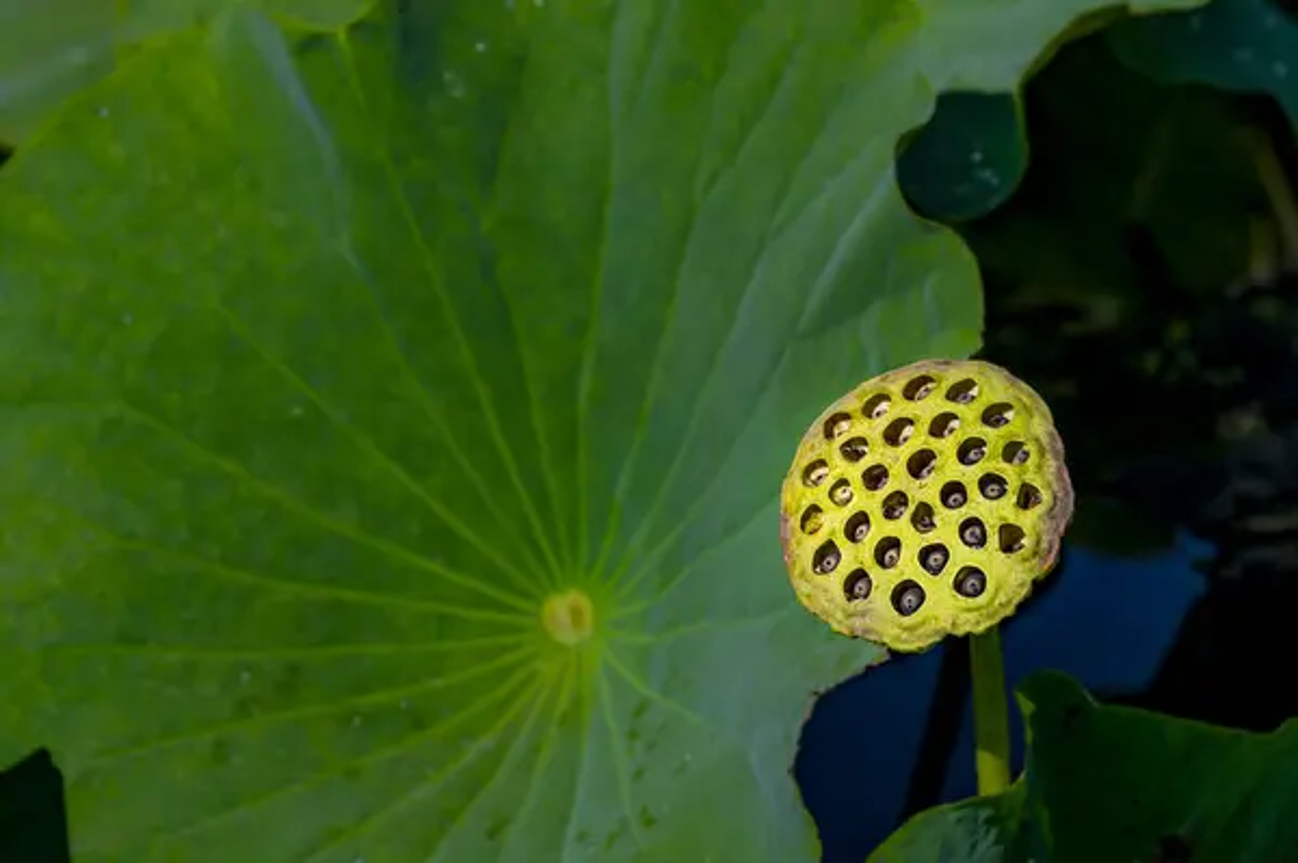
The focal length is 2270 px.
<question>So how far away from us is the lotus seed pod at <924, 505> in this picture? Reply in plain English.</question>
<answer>Close to 68.8 cm.</answer>
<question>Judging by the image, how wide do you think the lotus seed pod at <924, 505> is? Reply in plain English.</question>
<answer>Roughly 9.5 cm.</answer>
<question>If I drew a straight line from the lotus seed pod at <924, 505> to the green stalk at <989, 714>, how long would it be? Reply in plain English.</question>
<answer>It comes to 12.1 cm.</answer>
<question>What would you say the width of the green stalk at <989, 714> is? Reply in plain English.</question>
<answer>1.2 cm, roughly.</answer>
